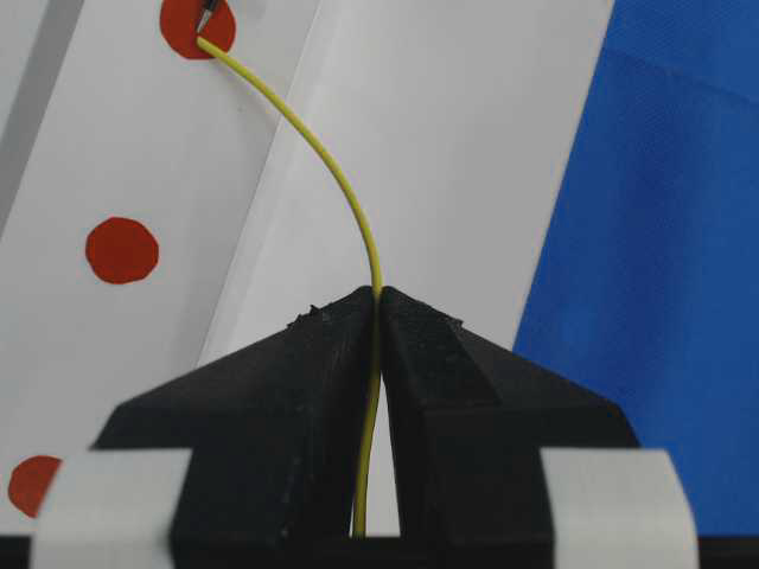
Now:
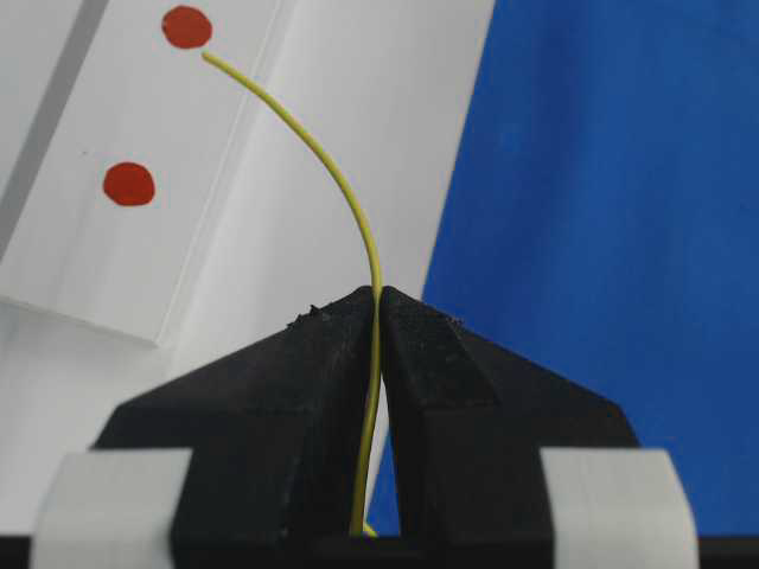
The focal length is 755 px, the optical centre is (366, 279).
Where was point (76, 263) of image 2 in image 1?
out of view
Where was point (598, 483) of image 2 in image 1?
on the gripper
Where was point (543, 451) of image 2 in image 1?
on the gripper
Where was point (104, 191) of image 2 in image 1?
[10, 500]
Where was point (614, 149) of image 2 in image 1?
[731, 338]
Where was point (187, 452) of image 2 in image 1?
on the gripper
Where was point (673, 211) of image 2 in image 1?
out of view
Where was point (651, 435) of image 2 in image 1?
out of view
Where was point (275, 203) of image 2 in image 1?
hidden
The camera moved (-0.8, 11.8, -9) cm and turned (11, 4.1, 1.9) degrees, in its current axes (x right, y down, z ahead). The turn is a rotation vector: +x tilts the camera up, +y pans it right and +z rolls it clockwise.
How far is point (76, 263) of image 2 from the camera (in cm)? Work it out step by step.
In image 1: out of view, so can't triangulate
Depth by eye ≈ 24.3 cm
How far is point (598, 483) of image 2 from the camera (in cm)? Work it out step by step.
In image 1: it moves with the camera, so can't triangulate
Depth by eye ≈ 6.6 cm
